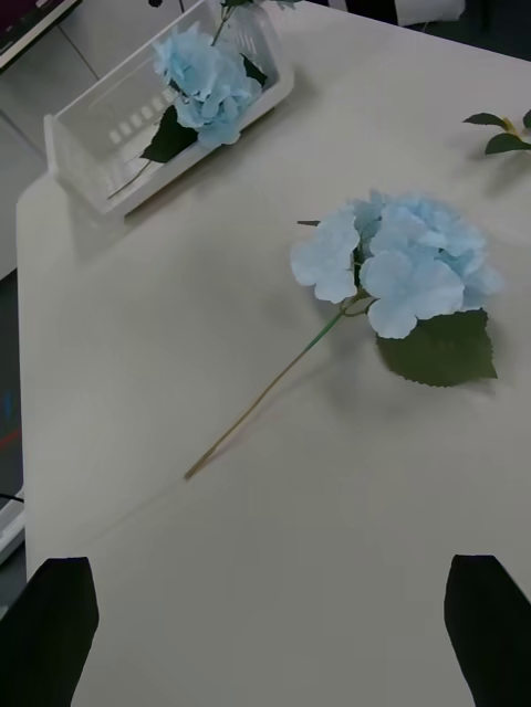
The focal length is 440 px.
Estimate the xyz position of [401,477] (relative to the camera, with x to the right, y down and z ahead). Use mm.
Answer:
(101, 88, 310)

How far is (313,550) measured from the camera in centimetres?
31.1

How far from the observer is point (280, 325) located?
17.07 inches

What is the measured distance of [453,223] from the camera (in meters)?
0.32

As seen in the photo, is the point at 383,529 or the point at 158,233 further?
the point at 158,233

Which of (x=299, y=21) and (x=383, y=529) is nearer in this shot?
(x=383, y=529)

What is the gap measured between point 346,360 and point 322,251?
0.350ft

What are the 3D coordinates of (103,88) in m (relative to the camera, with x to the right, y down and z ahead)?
(-0.278, -0.474, 0.764)

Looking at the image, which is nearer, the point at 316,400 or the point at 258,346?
the point at 316,400

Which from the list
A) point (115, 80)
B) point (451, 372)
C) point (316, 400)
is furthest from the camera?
point (115, 80)

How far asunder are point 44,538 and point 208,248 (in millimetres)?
373

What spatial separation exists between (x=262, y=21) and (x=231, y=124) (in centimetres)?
14.7

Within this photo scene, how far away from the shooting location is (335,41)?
0.69m

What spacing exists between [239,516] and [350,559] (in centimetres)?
9.4

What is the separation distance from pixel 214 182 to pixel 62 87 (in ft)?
6.59

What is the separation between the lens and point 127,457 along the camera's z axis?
43.3 centimetres

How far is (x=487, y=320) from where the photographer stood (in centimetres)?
33.8

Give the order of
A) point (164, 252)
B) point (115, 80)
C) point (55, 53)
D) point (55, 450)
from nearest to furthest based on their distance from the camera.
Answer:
point (55, 450) < point (164, 252) < point (115, 80) < point (55, 53)

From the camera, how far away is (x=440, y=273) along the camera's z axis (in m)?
0.28

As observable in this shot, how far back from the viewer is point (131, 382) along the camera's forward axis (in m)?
0.49

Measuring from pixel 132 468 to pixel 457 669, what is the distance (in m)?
0.30

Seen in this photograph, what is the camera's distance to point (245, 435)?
386 millimetres

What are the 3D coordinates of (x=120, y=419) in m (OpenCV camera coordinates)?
(-0.150, 0.069, 0.465)
